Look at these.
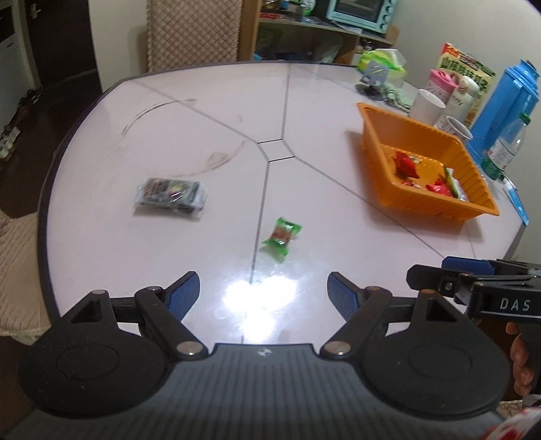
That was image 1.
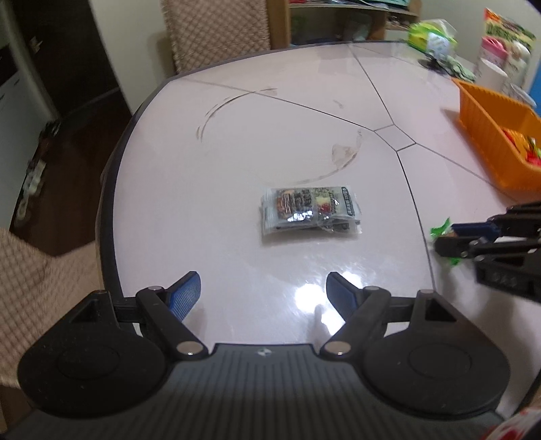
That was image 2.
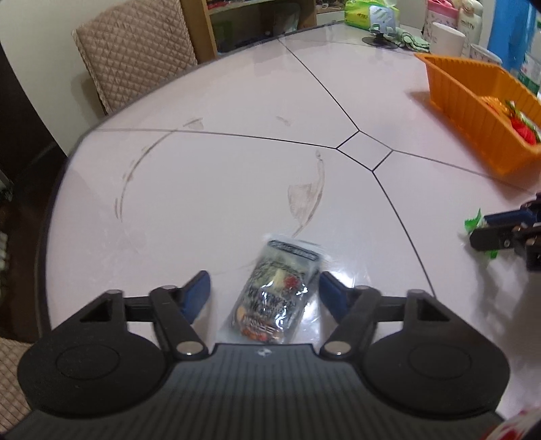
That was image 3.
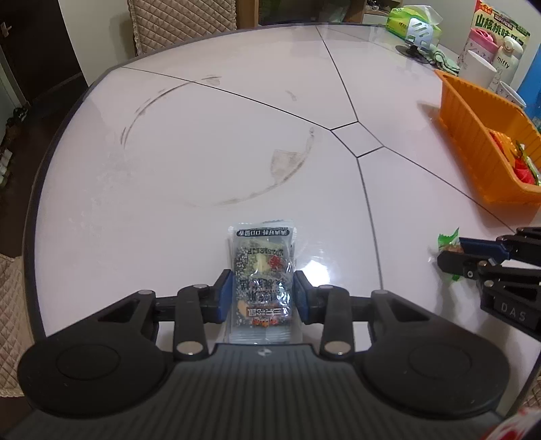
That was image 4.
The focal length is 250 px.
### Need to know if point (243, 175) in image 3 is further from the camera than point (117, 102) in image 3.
nope

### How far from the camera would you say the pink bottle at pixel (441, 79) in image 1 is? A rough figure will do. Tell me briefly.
Approximately 50cm.

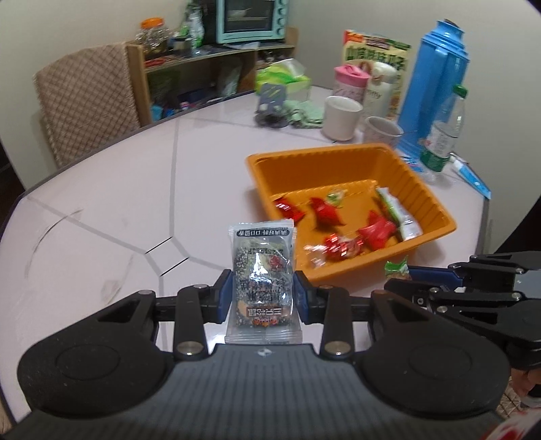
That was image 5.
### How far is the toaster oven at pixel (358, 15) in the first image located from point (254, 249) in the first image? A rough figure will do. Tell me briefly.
About 144cm apart.

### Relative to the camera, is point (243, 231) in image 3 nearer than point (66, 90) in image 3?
yep

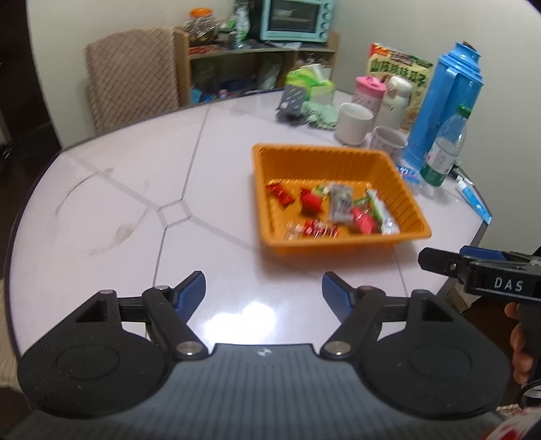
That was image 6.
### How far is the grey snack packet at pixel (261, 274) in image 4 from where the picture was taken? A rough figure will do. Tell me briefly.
About 15cm from the camera.

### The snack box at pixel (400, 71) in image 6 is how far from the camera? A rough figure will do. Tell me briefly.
Depth: 57cm.

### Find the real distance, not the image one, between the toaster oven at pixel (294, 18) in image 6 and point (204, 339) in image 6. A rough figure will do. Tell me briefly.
That's roughly 147cm.

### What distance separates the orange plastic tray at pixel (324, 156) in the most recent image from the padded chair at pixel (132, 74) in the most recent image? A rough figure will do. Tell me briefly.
Straight line: 102cm.

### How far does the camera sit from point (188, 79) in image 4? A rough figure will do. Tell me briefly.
31cm.

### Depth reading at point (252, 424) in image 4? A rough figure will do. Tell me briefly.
Its depth is about 4cm.

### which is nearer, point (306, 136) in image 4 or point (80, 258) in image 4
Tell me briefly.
Going with point (80, 258) in image 4.

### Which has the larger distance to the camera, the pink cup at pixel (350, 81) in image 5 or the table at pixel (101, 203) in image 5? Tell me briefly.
That would be the pink cup.

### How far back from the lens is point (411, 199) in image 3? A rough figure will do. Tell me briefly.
It's 20cm away.

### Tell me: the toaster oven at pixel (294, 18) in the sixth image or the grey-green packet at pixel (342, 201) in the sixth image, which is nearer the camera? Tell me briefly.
The grey-green packet sits closer.

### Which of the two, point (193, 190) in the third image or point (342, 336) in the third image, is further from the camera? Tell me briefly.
Probably point (193, 190) in the third image.

